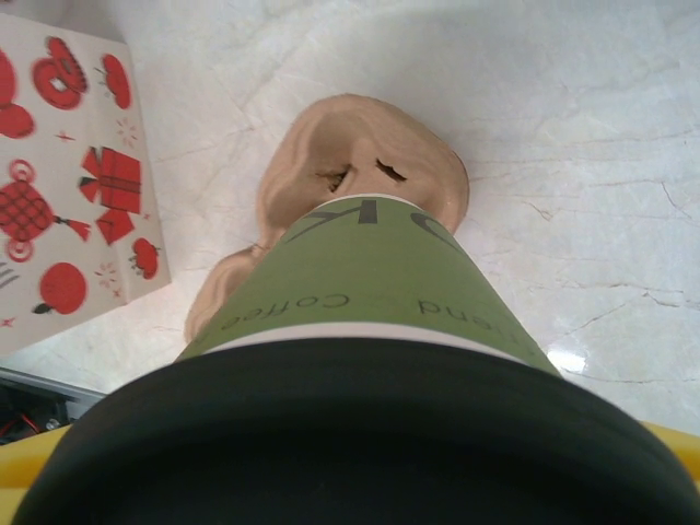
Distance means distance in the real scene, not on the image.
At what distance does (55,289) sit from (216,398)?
0.311 m

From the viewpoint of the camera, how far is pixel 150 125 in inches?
14.59

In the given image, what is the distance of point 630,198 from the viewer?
0.262m

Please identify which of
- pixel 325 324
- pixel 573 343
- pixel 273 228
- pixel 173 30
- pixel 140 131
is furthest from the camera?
pixel 140 131

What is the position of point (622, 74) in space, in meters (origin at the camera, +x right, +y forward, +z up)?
(0.162, 0.248, 0.110)

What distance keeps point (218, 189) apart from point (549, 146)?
0.254 meters

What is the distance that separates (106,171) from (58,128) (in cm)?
4.6

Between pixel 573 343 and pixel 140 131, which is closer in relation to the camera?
pixel 573 343

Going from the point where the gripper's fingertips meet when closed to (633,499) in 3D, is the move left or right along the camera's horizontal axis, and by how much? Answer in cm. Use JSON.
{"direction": "right", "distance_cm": 3.8}

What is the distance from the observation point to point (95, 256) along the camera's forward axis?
1.078 ft

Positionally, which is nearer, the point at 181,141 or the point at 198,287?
the point at 181,141

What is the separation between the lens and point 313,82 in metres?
0.312

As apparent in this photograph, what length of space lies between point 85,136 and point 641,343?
1.377 feet

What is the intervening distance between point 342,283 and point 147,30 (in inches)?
14.66

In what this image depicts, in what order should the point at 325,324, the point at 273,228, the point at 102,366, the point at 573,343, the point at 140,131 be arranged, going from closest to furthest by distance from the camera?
the point at 325,324 → the point at 273,228 → the point at 573,343 → the point at 140,131 → the point at 102,366

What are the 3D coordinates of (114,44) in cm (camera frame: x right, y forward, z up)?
(-18.8, 34.7, 17.9)

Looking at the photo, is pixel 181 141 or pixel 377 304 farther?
pixel 181 141

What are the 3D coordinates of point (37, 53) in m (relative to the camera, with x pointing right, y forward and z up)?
(-0.208, 0.288, 0.143)

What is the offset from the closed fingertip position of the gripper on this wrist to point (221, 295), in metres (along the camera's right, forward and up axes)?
(-0.078, 0.175, 0.015)

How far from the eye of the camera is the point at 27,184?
28.1 centimetres

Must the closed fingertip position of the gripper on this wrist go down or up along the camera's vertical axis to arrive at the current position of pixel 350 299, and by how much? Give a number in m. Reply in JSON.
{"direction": "up", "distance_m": 0.029}

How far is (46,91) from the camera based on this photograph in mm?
293

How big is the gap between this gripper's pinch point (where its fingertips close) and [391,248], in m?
0.039

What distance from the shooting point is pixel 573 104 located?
0.854 ft

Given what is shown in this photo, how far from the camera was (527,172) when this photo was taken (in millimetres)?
278

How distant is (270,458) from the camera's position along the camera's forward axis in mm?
51

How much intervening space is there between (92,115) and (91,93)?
0.054 ft
